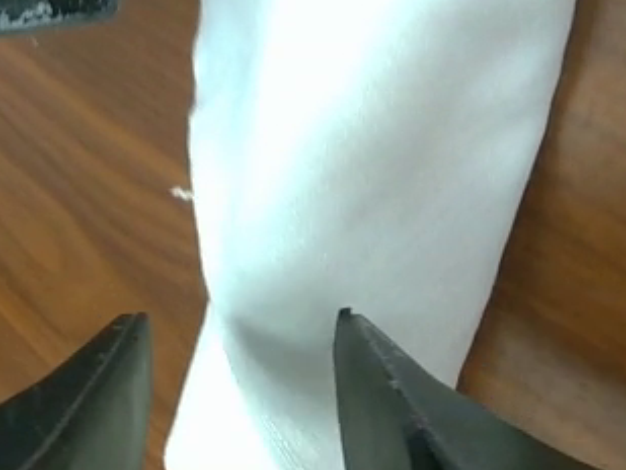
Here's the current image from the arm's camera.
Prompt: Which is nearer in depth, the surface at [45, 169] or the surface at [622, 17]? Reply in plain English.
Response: The surface at [45, 169] and the surface at [622, 17] differ in depth, and the closer of them is the surface at [622, 17].

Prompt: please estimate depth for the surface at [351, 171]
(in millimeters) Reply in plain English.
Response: The surface at [351, 171] lies at roughly 149mm from the camera.

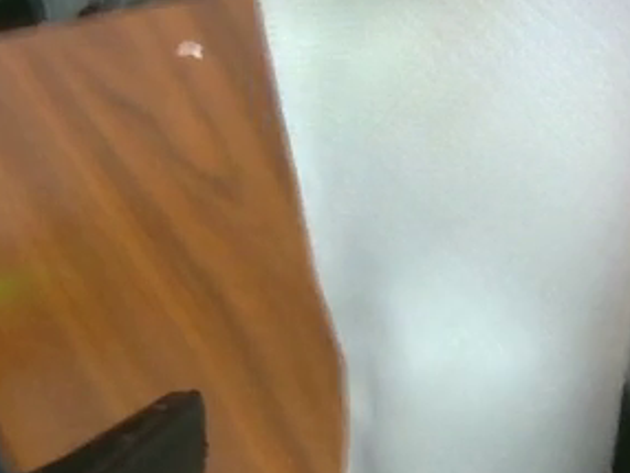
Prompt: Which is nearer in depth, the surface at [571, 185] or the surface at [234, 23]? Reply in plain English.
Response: The surface at [571, 185] and the surface at [234, 23] differ in depth, and the closer of them is the surface at [571, 185].

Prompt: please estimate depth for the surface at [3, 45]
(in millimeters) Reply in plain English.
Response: The surface at [3, 45] lies at roughly 270mm from the camera.

